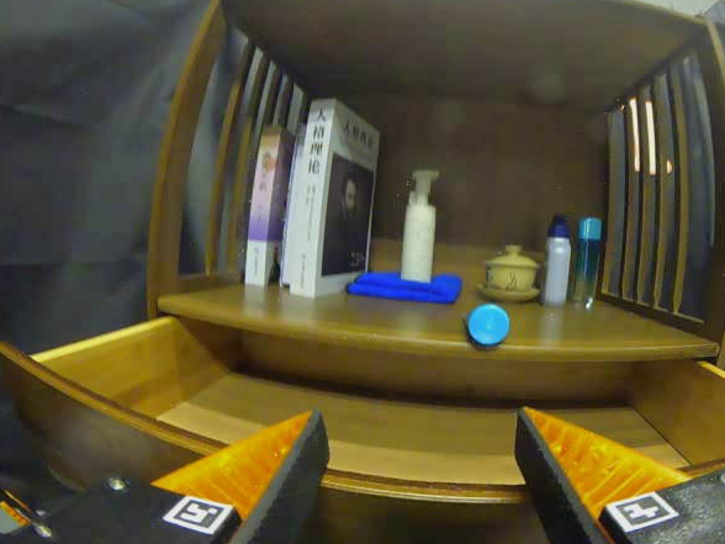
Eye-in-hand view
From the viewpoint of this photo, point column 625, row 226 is 0.490 metres away.
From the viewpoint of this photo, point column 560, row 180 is 0.600 metres away.
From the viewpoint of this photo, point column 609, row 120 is 0.543 metres away.
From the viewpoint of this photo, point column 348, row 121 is 0.493 metres away.
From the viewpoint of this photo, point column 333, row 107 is 0.456 metres away.
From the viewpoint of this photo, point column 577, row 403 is 0.393 metres away.
